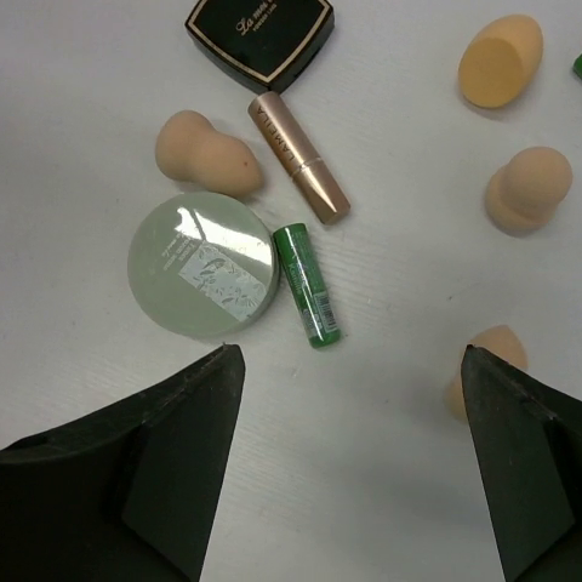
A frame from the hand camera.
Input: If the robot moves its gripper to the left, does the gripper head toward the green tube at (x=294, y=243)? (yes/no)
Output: Yes
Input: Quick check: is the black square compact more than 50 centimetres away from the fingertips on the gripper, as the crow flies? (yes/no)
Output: No
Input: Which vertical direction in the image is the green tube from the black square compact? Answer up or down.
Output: Down
